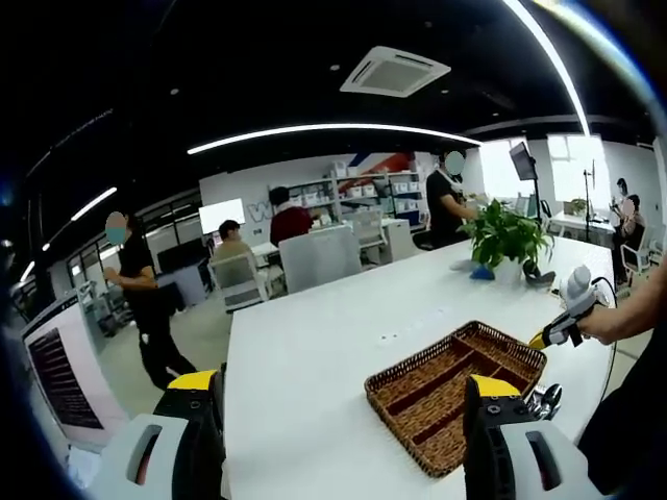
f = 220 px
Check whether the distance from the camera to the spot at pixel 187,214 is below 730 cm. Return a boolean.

true

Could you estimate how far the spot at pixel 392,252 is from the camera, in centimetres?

313.4 cm

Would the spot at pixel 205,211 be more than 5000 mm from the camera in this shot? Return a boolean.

false

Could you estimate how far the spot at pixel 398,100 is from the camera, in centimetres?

264.7 cm

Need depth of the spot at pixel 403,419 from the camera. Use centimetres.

34.0 cm

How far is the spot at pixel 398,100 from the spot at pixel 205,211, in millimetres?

3291 mm

